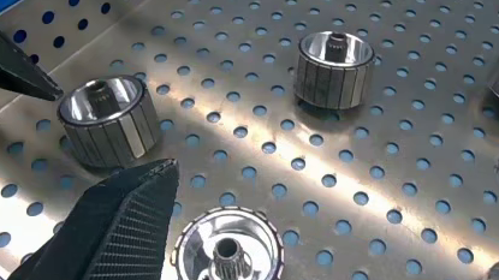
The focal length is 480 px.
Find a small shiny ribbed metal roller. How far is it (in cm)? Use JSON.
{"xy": [107, 117], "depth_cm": 18.7}
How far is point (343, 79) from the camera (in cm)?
21.9
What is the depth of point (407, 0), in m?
0.303
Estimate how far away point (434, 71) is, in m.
0.265
